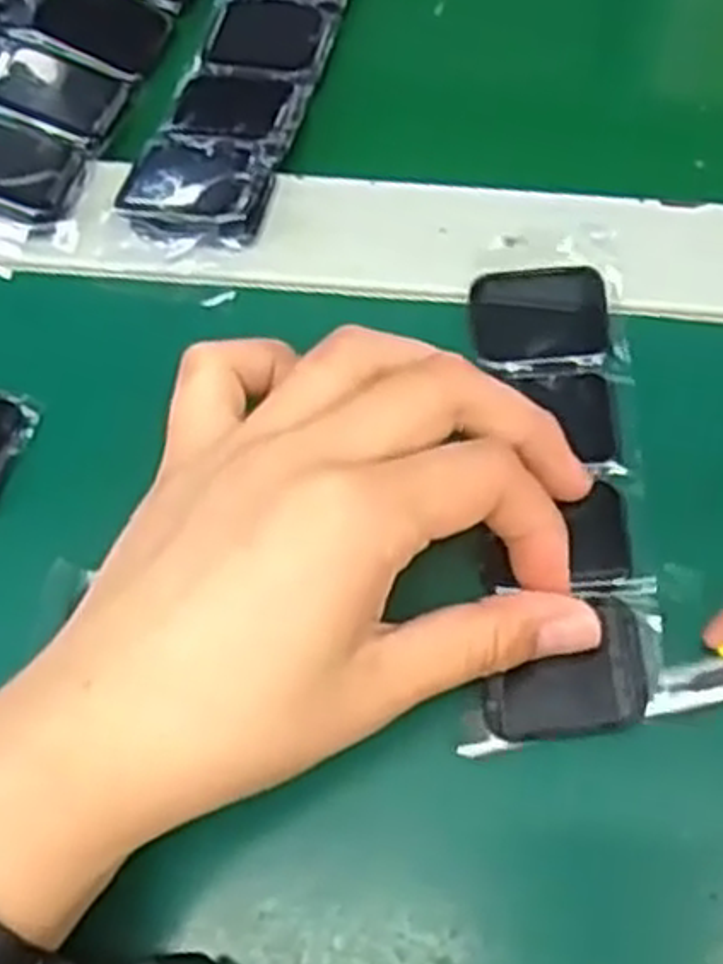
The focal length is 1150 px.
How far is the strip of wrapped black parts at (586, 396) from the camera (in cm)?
31.0
